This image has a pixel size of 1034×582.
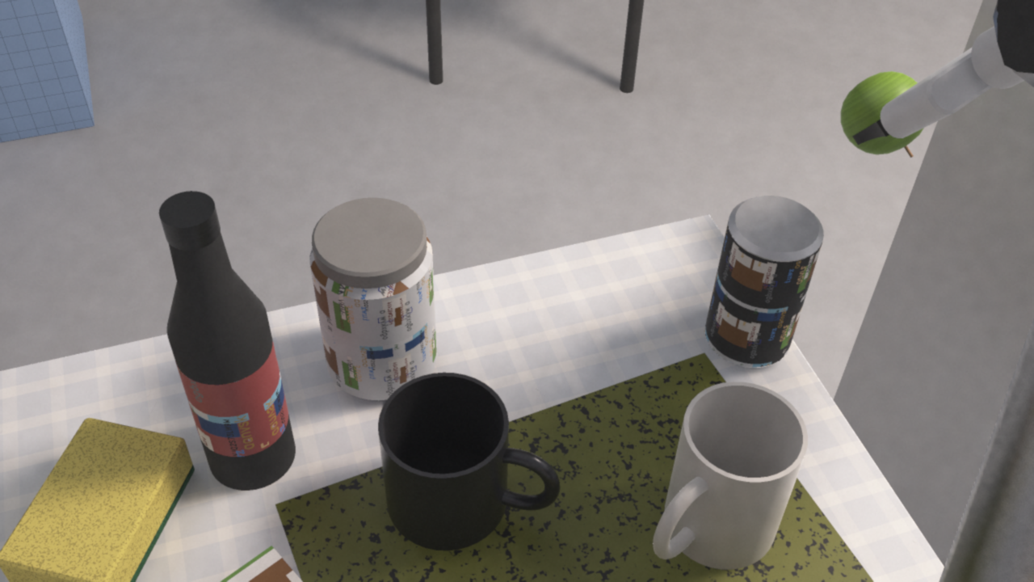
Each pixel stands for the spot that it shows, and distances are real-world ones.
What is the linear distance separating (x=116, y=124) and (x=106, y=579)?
1573mm

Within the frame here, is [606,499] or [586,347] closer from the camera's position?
[606,499]

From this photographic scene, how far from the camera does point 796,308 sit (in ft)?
2.58

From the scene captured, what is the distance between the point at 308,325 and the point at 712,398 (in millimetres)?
329

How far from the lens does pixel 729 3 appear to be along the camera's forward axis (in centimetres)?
240.1

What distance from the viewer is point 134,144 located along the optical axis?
2.03 metres

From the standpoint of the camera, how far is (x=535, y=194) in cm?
195.3

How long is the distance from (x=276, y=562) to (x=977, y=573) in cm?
41.5

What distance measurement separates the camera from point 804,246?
74.5 cm

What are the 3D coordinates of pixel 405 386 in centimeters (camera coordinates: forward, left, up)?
(70.2, 7.2, -6.1)

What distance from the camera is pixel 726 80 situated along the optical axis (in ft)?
7.23

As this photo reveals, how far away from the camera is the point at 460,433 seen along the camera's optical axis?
752 mm

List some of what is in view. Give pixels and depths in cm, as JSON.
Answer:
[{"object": "can", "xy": [762, 280], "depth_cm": 75.7}]

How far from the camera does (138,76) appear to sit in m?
2.17

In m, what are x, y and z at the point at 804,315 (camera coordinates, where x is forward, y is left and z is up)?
(1.764, -0.465, -0.040)

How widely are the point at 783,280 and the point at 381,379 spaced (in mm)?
289

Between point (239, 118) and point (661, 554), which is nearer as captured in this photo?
point (661, 554)

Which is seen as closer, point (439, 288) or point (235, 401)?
point (235, 401)
